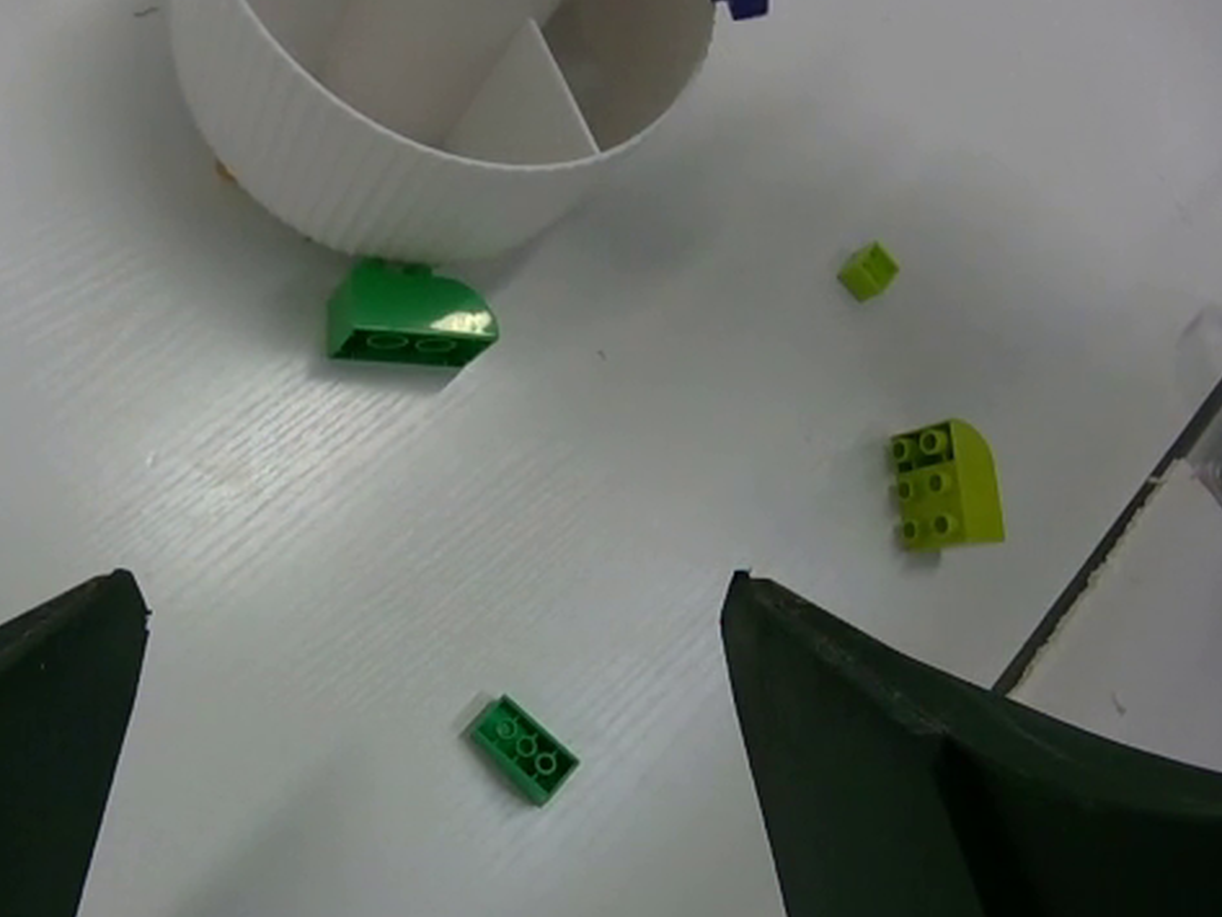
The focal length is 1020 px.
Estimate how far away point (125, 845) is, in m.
0.278
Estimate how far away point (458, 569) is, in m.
0.329
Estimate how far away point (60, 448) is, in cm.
29.2
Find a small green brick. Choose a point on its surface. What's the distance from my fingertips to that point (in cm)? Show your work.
Where the fingertips would meet: pixel (428, 602), depth ≈ 14.9 cm
Small green brick: pixel (512, 740), depth ≈ 31.9 cm
Forward = object depth − fingertip depth = 31.9 − 14.9 = 17.0 cm
Right of the fingertips ≈ 1.9 cm
Down from the fingertips ≈ 6.4 cm
Distance = √(forward² + right² + down²) = √(17.0² + 1.9² + 6.4²) = 18.3 cm
